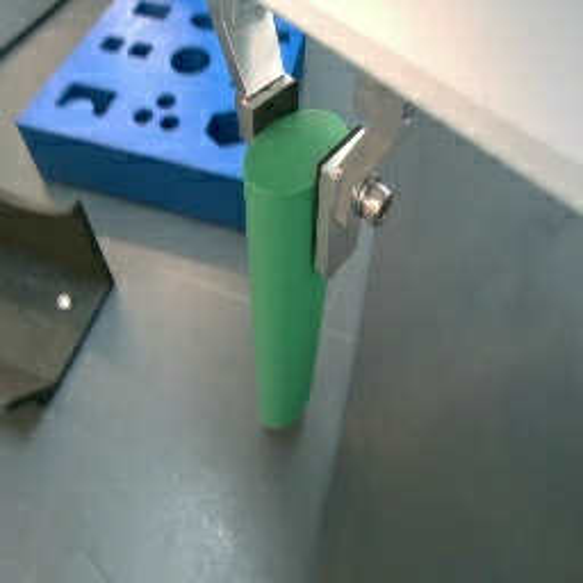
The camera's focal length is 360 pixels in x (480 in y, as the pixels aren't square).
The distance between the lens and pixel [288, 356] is 0.19 m.
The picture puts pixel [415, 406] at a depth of 0.22 m.
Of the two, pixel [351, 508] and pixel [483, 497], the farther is pixel [351, 508].
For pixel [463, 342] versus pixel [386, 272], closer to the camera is pixel [463, 342].
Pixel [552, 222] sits 0.21 m from the camera.
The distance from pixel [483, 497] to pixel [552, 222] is 0.13 m.
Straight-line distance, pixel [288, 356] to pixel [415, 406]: 0.09 m.
